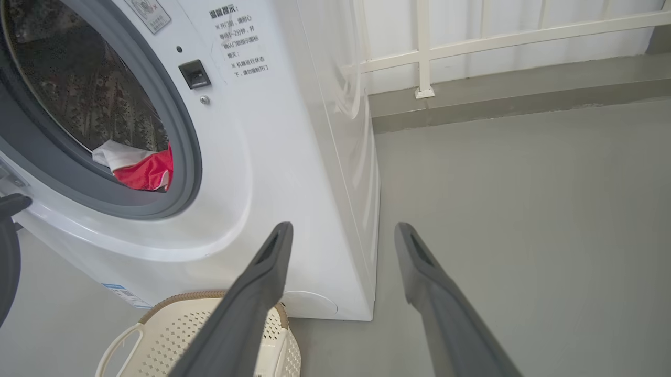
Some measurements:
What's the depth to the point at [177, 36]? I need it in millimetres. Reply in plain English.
Approximately 203 mm.
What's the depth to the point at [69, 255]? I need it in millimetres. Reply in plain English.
Approximately 479 mm.
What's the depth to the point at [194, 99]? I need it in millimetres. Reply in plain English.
Approximately 241 mm.
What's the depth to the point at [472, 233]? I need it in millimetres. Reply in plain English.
Approximately 593 mm.
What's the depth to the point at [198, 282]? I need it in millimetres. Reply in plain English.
Approximately 464 mm.
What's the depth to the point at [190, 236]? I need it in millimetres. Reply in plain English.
Approximately 397 mm.
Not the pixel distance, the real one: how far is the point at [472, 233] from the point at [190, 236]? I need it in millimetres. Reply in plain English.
Roughly 578 mm.
